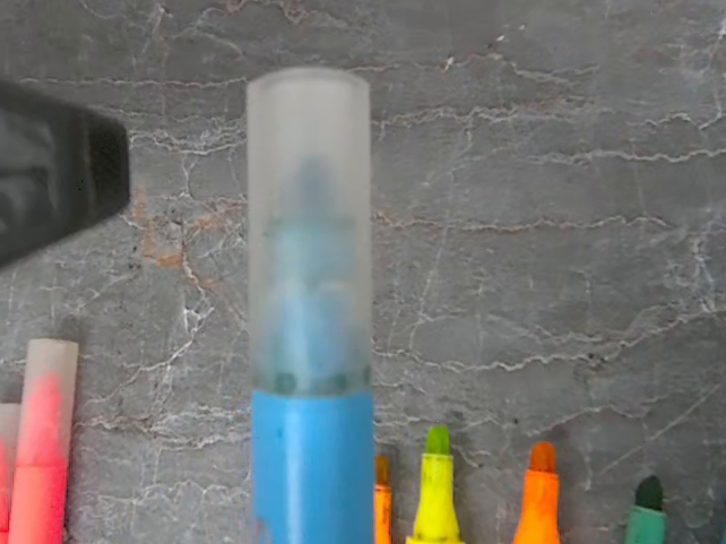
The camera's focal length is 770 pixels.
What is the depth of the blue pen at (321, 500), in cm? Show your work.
Physical span: about 1.4 cm
Edge pixels: (253, 502), (372, 500)
Span in pixels = sqrt((372 - 253)^2 + (502 - 500)^2) = 119 px
Distance from the camera = focal length * physical span / span in pixels = 770 * 1.4 / 119 = 9.1 cm
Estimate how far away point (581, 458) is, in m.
0.193
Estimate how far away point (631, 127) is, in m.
0.209
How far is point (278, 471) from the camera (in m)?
0.087
